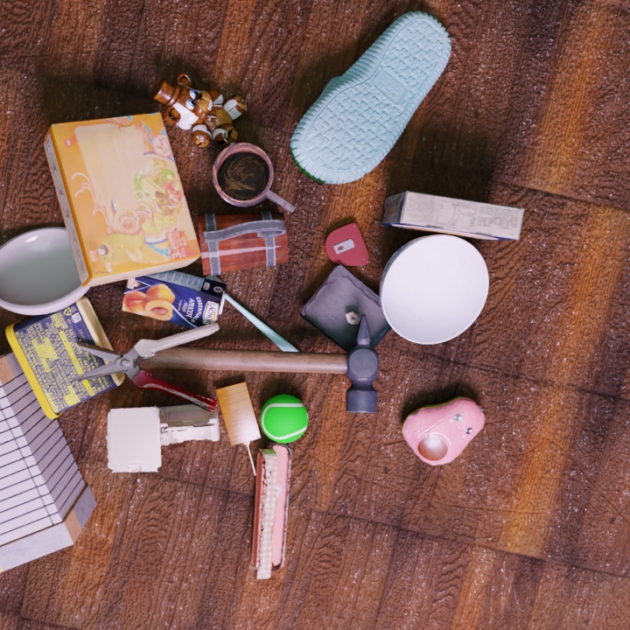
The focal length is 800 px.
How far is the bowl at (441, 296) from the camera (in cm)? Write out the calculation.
Opposite edges: (433, 234), (433, 345)
Actual size ≈ 14.5 cm
Size in pixels = 345 - 234 = 111 px
Distance = focal length * actual size / size in pixels = 800 * 14.5 / 111 = 104.5 cm
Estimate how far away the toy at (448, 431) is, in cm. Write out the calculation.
Opposite edges: (414, 453), (474, 401)
Actual size ≈ 10.8 cm
Size in pixels = sqrt((474 - 414)^2 + (453 - 401)^2) = 79 px
Distance = focal length * actual size / size in pixels = 800 * 10.8 / 79 = 109.4 cm
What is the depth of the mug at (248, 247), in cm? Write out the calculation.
Opposite edges: (199, 243), (288, 243)
Actual size ≈ 11.5 cm
Size in pixels = 288 - 199 = 89 px
Distance = focal length * actual size / size in pixels = 800 * 11.5 / 89 = 103.4 cm
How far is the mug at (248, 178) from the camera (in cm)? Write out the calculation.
Opposite edges: (218, 154), (293, 211)
Actual size ≈ 12.0 cm
Size in pixels = sqrt((293 - 218)^2 + (211 - 154)^2) = 94 px
Distance = focal length * actual size / size in pixels = 800 * 12.0 / 94 = 102.1 cm
